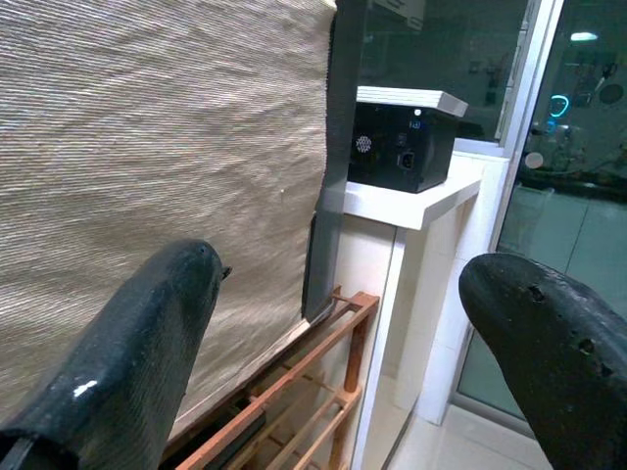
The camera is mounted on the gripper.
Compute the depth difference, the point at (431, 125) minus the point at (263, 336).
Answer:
0.254 metres.
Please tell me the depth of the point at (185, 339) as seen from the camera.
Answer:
0.079 metres.
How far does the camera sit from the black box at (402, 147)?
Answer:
0.649 metres.
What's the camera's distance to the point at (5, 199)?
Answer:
0.169 metres.
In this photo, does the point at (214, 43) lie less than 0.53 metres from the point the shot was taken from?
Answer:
Yep.
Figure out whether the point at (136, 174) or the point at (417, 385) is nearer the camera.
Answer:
The point at (136, 174).
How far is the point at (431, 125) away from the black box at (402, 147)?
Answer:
0.057 metres.
